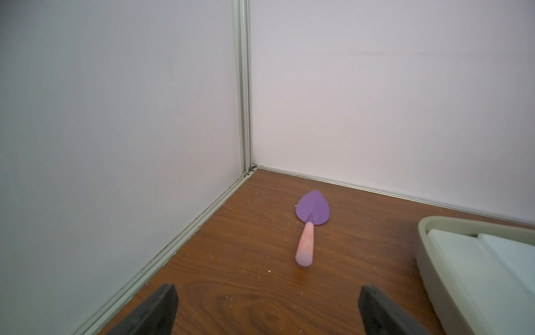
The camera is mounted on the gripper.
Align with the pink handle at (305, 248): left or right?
right

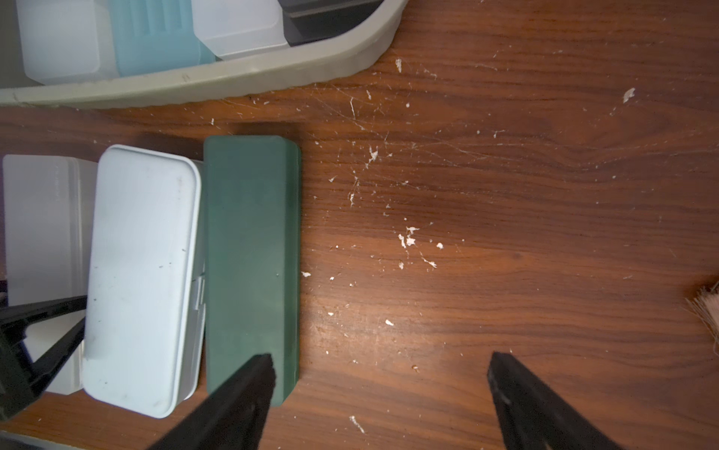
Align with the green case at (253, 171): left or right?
left

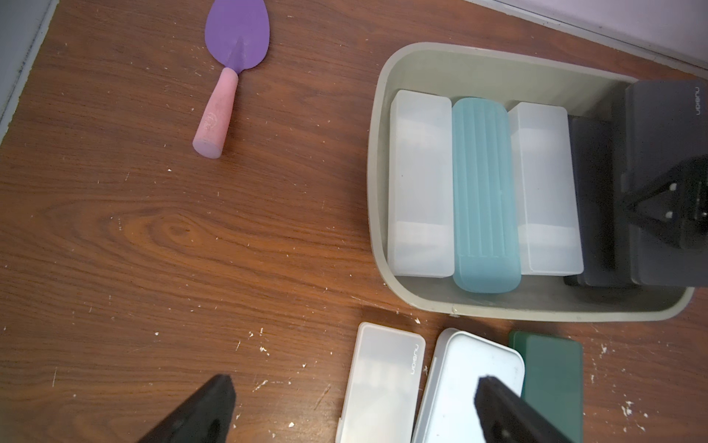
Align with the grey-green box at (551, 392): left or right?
right

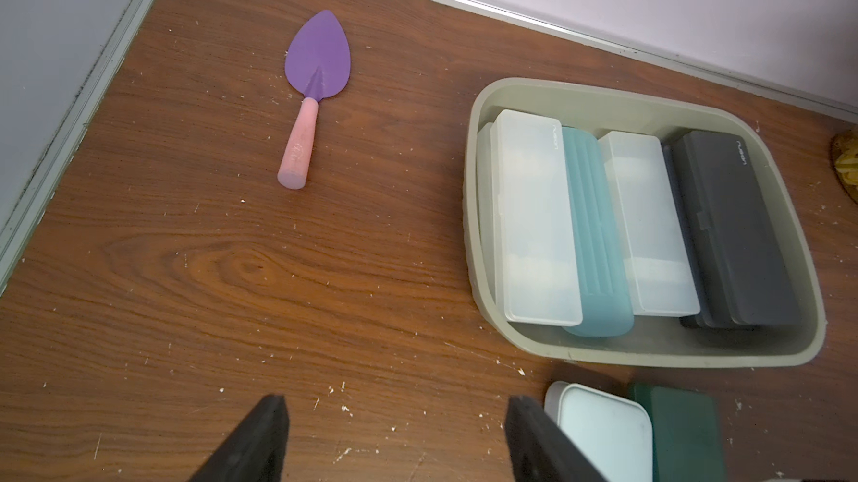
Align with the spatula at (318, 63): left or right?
left

